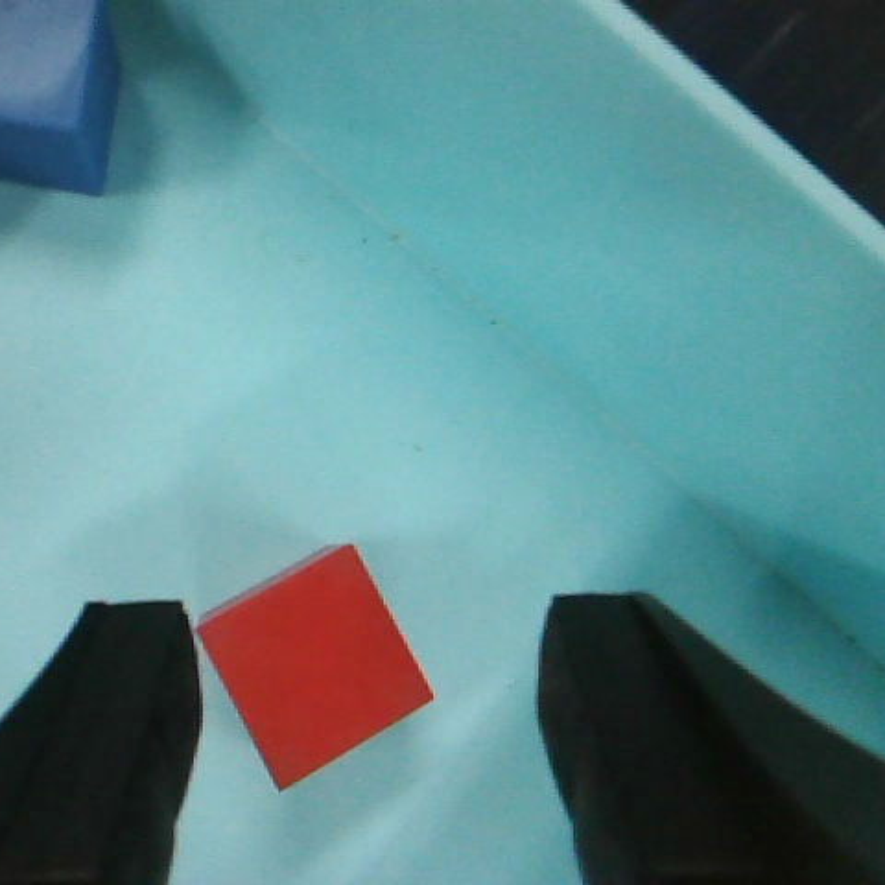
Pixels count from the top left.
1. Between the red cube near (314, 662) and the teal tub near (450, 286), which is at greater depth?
teal tub
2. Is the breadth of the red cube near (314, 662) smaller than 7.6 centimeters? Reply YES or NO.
YES
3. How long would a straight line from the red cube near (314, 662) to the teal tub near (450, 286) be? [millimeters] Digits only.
99
